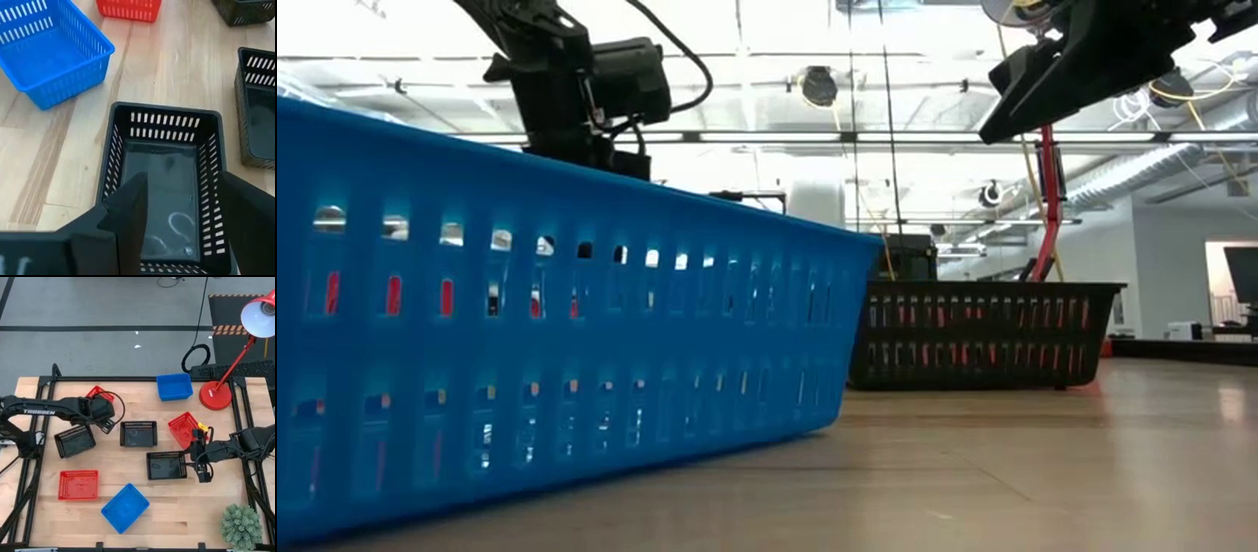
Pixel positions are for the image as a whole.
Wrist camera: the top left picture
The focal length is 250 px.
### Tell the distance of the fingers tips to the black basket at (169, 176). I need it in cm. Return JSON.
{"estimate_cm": 16.1}

